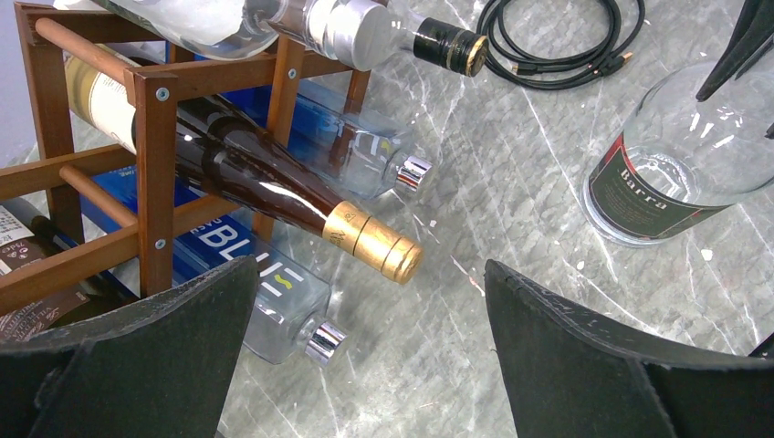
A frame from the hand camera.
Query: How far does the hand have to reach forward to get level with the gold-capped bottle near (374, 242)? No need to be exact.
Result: The gold-capped bottle near (374, 242) is 0.07 m ahead.
